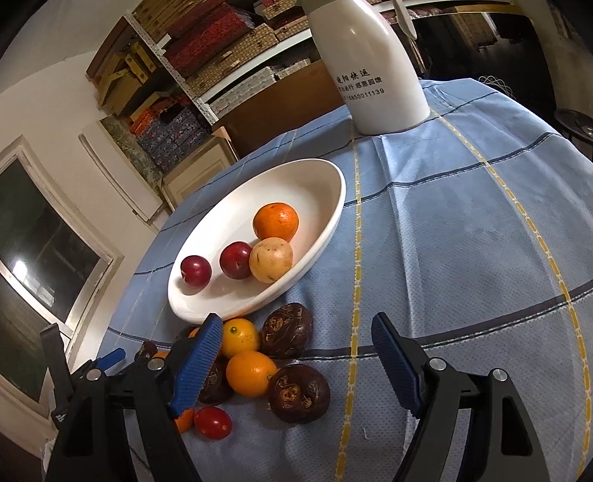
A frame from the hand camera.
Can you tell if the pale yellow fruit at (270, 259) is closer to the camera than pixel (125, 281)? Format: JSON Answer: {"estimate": true}
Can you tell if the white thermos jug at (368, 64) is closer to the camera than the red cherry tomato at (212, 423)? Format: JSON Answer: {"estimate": false}
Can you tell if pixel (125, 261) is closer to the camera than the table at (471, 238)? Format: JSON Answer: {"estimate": false}
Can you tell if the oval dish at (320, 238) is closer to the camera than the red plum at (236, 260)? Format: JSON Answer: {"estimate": true}
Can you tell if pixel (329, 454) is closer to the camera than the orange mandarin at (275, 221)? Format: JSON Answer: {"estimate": true}
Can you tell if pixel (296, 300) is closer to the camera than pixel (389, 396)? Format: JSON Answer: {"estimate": false}
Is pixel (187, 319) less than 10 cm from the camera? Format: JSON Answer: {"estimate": false}
